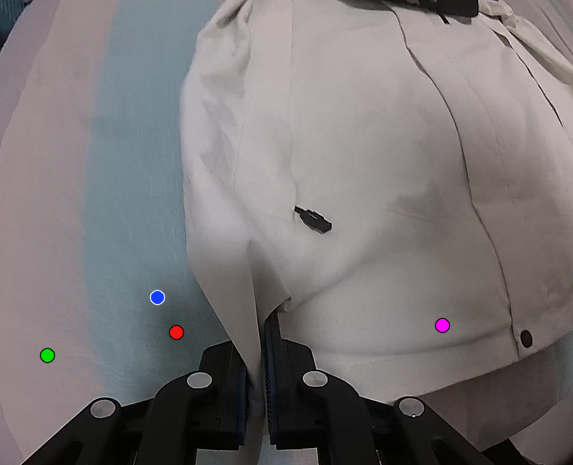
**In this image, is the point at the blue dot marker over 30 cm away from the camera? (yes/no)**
No.

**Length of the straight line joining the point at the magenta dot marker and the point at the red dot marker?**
19.3 cm.

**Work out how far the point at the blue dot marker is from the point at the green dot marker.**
13.2 cm.

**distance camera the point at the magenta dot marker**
19.1 cm.

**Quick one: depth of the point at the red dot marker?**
21.1 cm.

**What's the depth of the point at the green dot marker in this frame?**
20.1 cm.

